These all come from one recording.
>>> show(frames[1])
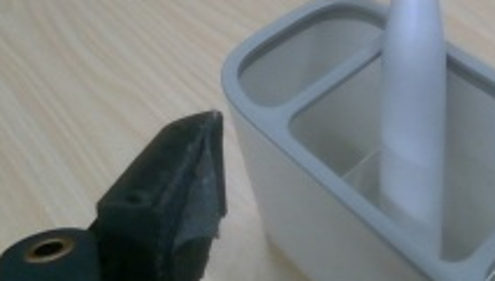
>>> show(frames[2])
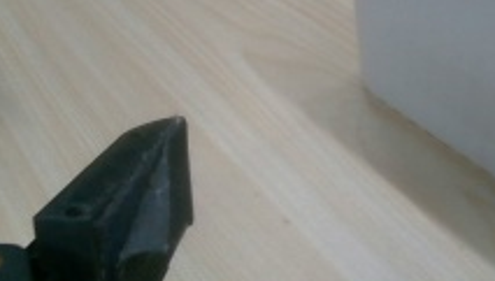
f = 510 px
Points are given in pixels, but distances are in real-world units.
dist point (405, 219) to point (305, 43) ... 13 centimeters
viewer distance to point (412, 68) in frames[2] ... 22 centimeters
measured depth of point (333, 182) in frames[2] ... 24 centimeters
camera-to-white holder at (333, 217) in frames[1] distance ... 16 centimeters
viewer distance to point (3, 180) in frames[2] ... 28 centimeters
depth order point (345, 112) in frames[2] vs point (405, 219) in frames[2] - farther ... point (345, 112) in frames[2]
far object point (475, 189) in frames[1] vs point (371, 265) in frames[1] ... point (475, 189) in frames[1]
